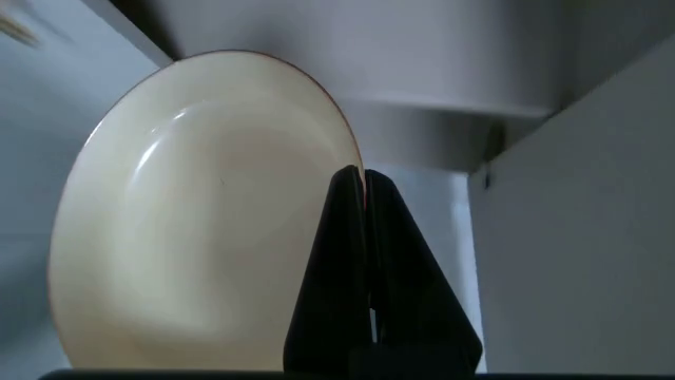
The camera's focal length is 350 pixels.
<question>quick q: pixel [649, 228] farther from cam than pixel [320, 22]? Reply YES or NO.</question>
<answer>NO</answer>
<question>quick q: pixel [101, 268] farther from cam than pixel [423, 16]? Reply YES or NO.</question>
<answer>NO</answer>
<question>quick q: pixel [157, 248] farther from cam than pixel [506, 44]? Reply YES or NO.</question>
<answer>NO</answer>
<question>Tell me if pixel [75, 290] is nearer to the camera than 30 cm. Reply YES or NO.</question>
<answer>YES</answer>
